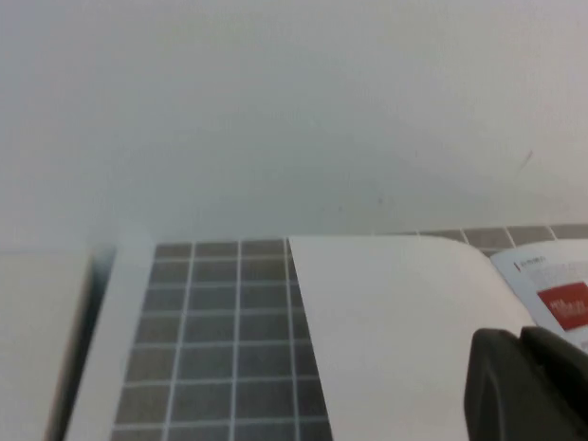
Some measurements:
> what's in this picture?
a plain white sheet and part of a red and white item lie on a dark tiled surface in front of a pale wall, with a dark gripper at the lower right.
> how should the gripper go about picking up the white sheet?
pinch it gently by an edge or corner and lift slowly so it doesn't crease.
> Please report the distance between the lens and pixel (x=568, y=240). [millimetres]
601 millimetres
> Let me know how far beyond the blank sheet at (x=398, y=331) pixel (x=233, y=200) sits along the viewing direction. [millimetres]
126 millimetres
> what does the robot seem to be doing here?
it might be getting ready to pick up or move something flat from the tiled surface, but it isn't holding anything clearly.
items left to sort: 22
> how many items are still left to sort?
there are 22 items left to sort.
